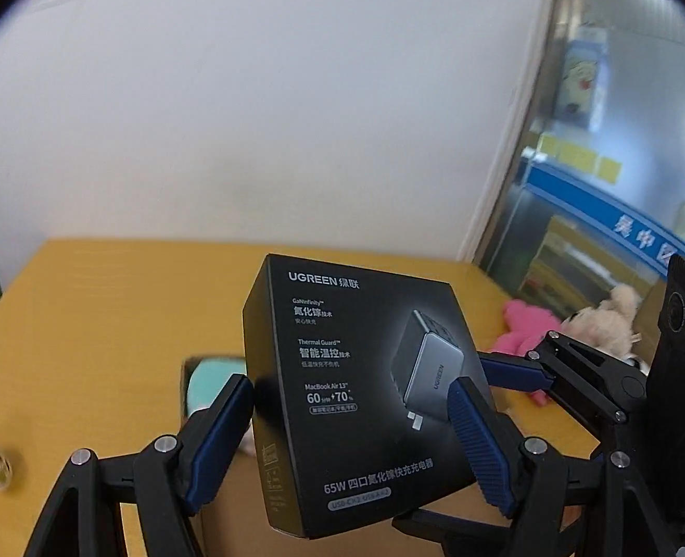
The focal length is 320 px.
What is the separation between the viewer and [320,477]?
86mm

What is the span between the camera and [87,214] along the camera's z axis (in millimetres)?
629

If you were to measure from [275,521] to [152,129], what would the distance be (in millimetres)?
789

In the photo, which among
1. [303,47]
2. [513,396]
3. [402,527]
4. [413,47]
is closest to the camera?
[402,527]

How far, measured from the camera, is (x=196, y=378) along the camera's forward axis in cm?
29.5

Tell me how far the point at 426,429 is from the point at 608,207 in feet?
3.079

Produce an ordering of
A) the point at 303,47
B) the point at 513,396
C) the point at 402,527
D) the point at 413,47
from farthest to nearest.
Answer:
the point at 413,47
the point at 303,47
the point at 513,396
the point at 402,527

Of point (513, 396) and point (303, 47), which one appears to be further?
point (303, 47)

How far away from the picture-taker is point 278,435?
0.094 m

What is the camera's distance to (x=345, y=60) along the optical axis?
0.648 metres

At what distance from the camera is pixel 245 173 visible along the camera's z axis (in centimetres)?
73.4

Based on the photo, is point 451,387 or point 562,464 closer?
point 562,464

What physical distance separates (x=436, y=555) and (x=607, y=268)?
0.836 metres

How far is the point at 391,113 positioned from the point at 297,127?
0.808 ft

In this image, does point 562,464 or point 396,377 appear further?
point 396,377

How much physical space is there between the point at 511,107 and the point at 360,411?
3.572 ft

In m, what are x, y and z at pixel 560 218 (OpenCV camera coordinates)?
(0.679, -0.197, 0.822)

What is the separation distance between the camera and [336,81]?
673mm

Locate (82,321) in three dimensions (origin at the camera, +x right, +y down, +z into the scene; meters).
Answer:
(-0.459, 0.069, 0.424)

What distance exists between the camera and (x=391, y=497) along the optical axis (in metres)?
0.089

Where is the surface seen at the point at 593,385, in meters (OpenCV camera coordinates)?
(0.132, 0.055, 0.123)

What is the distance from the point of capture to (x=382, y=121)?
761mm

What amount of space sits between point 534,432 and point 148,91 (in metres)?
1.064
